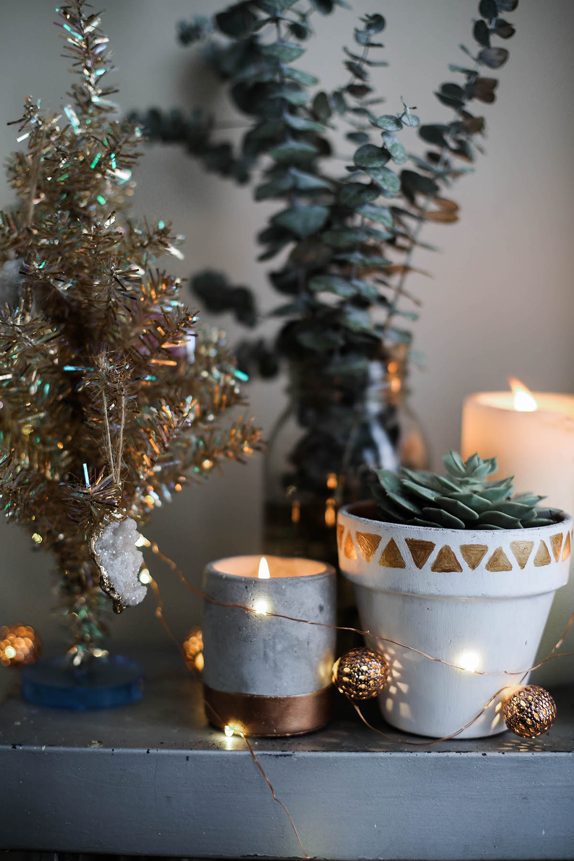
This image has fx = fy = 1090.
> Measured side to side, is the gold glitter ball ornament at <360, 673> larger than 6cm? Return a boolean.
False
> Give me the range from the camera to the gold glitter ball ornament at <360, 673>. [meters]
0.559m.
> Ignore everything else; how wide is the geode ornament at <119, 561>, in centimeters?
2.3cm.
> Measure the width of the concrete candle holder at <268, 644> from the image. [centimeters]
6.7cm.
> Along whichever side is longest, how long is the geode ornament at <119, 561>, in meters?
0.043m.
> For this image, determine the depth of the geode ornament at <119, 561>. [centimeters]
52.2cm.
